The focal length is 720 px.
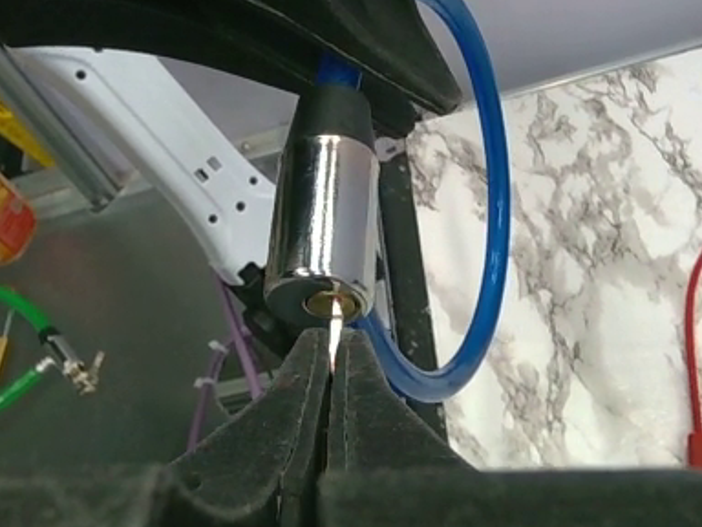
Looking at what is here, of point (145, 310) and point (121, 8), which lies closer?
point (121, 8)

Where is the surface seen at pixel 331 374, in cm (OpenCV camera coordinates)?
(-0.3, 1.8, 11.8)

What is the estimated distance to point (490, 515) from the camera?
0.107ft

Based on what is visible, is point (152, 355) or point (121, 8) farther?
point (152, 355)

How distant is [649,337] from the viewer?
0.502 meters

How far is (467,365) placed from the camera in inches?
9.40

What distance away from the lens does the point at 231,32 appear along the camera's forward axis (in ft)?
0.608

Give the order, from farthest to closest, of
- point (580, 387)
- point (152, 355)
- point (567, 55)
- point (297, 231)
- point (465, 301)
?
point (567, 55) → point (152, 355) → point (465, 301) → point (580, 387) → point (297, 231)

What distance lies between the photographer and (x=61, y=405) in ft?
2.067

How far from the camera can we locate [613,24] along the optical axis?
2.246 feet

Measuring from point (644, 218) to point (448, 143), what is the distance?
19.6 centimetres

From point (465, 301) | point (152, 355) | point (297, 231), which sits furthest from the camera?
point (152, 355)

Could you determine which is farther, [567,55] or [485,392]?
[567,55]

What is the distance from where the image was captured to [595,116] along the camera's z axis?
63.8 centimetres

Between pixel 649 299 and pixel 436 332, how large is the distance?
0.160 m

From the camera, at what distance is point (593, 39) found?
0.696m

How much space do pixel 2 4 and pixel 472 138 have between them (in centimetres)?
54.9

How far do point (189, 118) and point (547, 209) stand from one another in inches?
12.27

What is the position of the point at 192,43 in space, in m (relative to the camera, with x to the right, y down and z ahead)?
(-0.041, -0.057, 0.185)

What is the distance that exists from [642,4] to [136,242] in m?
0.543

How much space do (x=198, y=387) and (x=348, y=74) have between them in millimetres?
446

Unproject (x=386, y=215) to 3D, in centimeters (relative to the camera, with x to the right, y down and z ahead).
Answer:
(3.3, -4.5, 66.0)

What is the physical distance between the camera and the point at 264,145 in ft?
2.469
